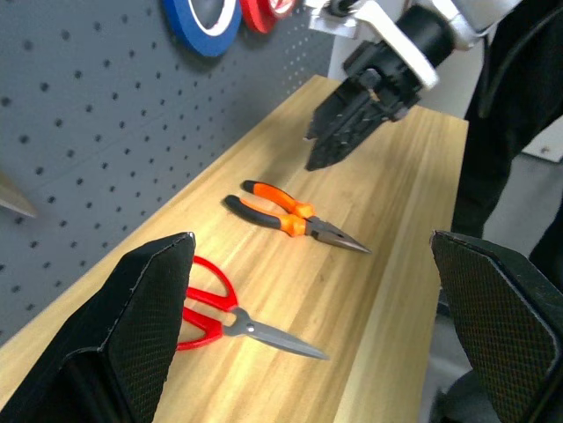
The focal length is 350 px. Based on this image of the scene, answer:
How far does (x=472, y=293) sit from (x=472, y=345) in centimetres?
1.2

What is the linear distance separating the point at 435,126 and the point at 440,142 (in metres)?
0.049

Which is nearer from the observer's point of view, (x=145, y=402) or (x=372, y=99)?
(x=145, y=402)

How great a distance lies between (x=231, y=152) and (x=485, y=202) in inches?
27.49

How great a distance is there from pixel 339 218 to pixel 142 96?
0.745 ft

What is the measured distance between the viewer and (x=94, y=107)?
0.810 feet

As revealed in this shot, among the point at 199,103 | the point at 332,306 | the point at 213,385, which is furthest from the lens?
the point at 199,103

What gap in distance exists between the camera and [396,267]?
0.338 m

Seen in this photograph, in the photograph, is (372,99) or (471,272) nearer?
(471,272)

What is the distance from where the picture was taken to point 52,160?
0.766ft

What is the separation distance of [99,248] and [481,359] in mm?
308

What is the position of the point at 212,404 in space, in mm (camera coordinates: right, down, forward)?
(-48, 132, 238)

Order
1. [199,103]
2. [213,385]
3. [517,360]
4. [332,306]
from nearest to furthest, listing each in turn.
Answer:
[517,360]
[213,385]
[332,306]
[199,103]

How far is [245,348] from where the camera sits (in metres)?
0.268

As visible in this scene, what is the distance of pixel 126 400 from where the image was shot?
63 mm

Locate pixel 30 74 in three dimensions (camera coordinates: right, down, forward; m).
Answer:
(-0.147, -0.082, 0.200)

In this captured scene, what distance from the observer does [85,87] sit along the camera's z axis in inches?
9.23

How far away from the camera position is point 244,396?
0.243m

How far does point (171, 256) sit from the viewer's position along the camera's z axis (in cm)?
8.7

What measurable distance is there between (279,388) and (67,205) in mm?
208

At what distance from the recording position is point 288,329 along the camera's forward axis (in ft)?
0.927

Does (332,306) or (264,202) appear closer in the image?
(332,306)

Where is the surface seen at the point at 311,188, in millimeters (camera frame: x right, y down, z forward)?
(36, -30, 412)
